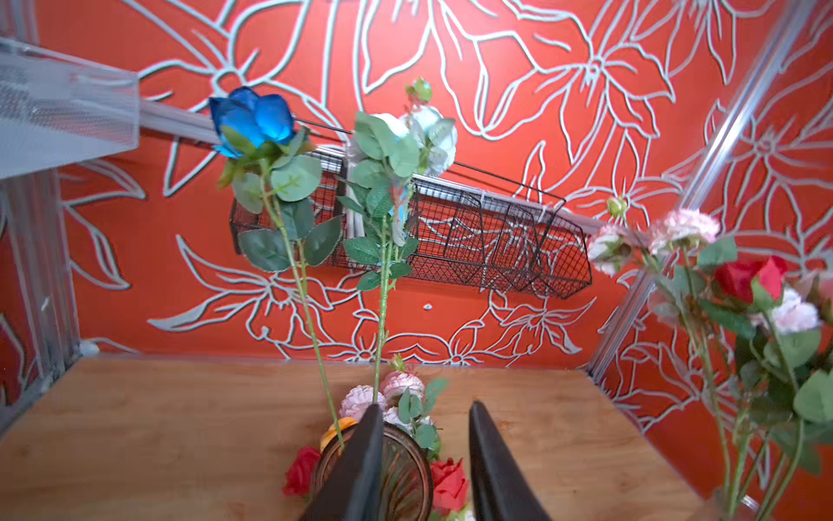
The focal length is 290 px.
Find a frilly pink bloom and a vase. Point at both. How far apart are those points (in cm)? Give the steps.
Frilly pink bloom: at (397, 380), depth ~ 50.6 cm
Vase: at (406, 469), depth ~ 26.6 cm
Difference in the image plane ~ 3.8 cm
Depth difference = 50.6 - 26.6 = 24.0 cm
Total distance = sqrt(difference in the image plane**2 + depth difference**2) = sqrt(3.8**2 + 24.0**2) = 24.3 cm
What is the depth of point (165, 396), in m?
0.466
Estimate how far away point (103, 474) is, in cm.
36.2
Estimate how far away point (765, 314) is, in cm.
32.2
